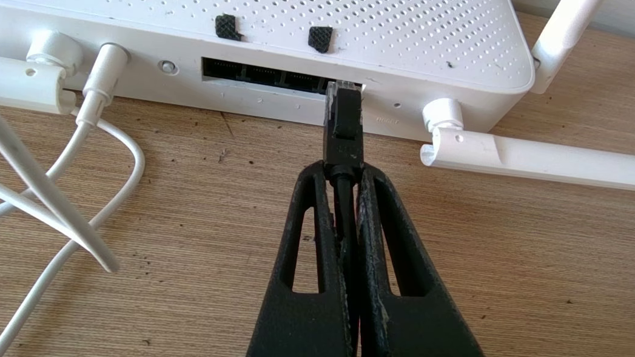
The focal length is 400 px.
Is the spot at x=454, y=83 more in the foreground than the spot at x=376, y=142? Answer: Yes.
what depth is the spot at x=571, y=59 at
(Unit: centimetres) A rough figure will do. Answer: 22 centimeters.
Tell me how far into the scene the router at pixel x=404, y=35 sits, measured from the camera. (Unit: centimetres) A rough figure will do. Answer: 14 centimeters.
Estimate how far from the lens the spot at x=185, y=246 is. (Unit: centimetres) A rough figure will do. Answer: 12 centimeters.
What's the straight distance from the spot at x=376, y=142 over to the spot at x=454, y=83? (Unit: centimetres) A rough figure will do. Answer: 4 centimeters.
What's the distance from my viewpoint to the spot at x=541, y=176? (Unit: centimetres) A rough figure will do. Answer: 14 centimeters.
I'm wondering how far the spot at x=541, y=176 is from the router at pixel x=404, y=35. (Unit: centimetres) A rough figure will do. Answer: 7 centimeters.
If I'm looking through this camera, how far away is the spot at x=282, y=150? (Unit: centimetres) A rough figure will do. Answer: 15 centimeters.
